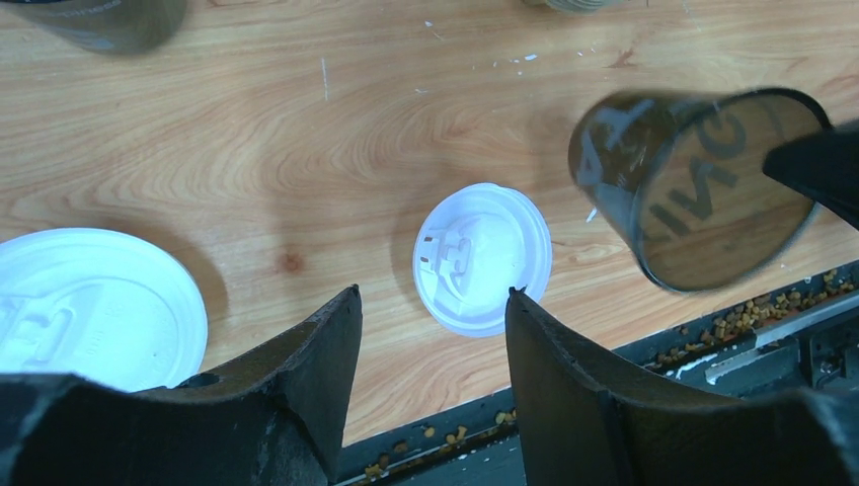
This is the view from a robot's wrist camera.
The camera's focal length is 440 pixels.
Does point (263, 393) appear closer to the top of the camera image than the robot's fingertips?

No.

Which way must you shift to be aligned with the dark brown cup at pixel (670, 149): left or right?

Right.

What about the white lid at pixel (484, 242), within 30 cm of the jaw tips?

Yes.

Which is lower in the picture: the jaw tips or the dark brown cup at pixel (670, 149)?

The jaw tips.

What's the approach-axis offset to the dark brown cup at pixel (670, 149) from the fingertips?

~5.1 cm.

